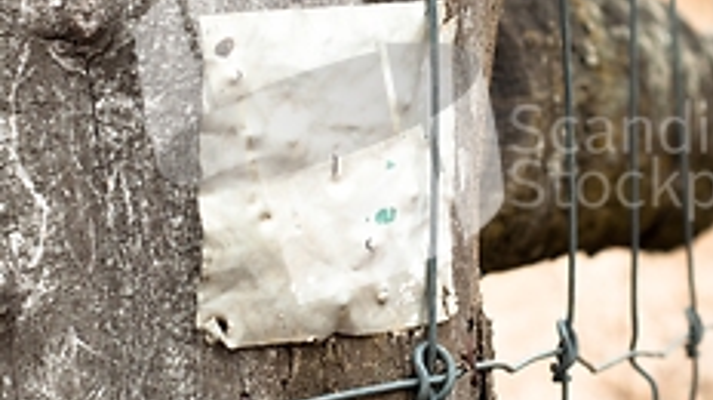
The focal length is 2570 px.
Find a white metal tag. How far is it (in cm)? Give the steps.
Position in the image: (321, 173)
Edge pixels: (308, 340), (330, 7)
Size in the image = sqrt((330 - 308)**2 + (340 - 7)**2) = 334 px
True size ~ 11.9 cm
Distance from the camera = focal length * true size / size in the image = 2570 * 11.9 / 334 = 91.6 cm
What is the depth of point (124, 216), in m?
0.912
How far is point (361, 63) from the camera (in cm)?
91.8
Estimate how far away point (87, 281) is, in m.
0.913
